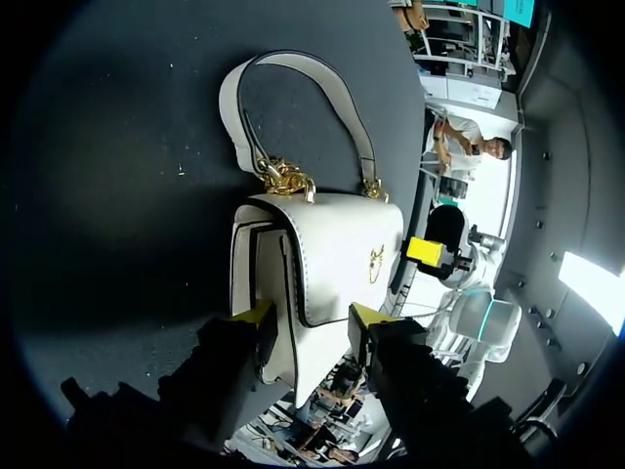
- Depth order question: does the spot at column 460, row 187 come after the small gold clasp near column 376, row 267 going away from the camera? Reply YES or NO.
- YES
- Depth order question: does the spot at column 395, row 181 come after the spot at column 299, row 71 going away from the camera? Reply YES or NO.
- YES
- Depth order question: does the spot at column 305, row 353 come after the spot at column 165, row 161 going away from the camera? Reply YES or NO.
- YES
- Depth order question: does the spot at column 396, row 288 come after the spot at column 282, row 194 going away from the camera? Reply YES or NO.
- YES
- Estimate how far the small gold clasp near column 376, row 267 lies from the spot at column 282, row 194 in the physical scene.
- 11.3 centimetres
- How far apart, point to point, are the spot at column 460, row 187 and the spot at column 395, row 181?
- 468.2 centimetres
